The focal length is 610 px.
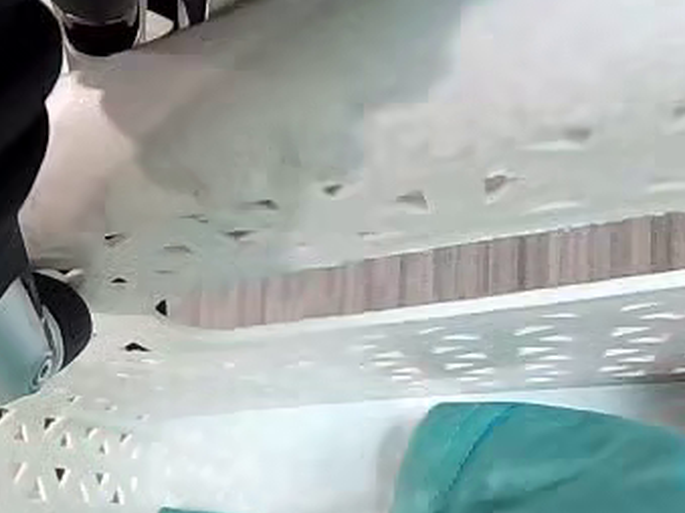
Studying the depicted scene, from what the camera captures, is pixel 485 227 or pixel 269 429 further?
pixel 269 429

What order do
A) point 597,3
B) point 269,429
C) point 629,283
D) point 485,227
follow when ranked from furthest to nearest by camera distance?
point 269,429, point 629,283, point 485,227, point 597,3

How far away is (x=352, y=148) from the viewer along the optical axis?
0.246 ft

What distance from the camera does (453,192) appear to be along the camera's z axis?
80 mm

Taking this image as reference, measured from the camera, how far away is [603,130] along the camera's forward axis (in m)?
0.072

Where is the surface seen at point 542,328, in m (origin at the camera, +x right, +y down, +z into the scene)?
(0.052, 0.019, 0.180)

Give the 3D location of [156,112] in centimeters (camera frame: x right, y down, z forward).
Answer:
(-2.4, -1.9, 7.6)

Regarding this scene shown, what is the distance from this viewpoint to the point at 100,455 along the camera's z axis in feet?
0.763

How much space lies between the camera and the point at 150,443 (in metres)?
0.259

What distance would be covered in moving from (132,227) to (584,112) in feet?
0.196

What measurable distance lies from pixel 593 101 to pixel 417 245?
0.036m

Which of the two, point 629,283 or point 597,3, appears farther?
point 629,283

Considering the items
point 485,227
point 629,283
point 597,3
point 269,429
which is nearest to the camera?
point 597,3

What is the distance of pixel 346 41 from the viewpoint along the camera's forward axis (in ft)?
0.229

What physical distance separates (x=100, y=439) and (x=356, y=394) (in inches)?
4.06

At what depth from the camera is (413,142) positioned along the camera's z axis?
0.074 m

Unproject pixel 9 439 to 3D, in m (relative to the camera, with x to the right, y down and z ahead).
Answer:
(-0.108, 0.060, 0.184)

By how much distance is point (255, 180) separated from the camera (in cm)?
7.9

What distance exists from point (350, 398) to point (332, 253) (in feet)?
0.523

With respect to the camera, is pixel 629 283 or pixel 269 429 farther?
pixel 269 429

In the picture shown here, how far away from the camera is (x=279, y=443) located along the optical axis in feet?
0.836

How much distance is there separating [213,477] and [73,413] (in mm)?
69
